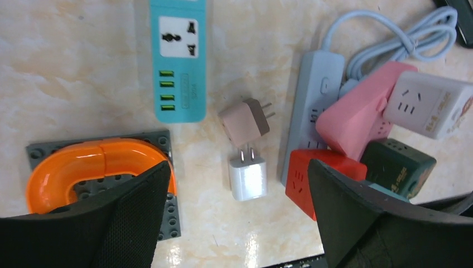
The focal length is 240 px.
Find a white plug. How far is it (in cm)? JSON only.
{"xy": [430, 100], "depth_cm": 23.2}
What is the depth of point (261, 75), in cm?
28.1
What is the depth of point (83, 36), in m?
0.219
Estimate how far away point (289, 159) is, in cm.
28.1
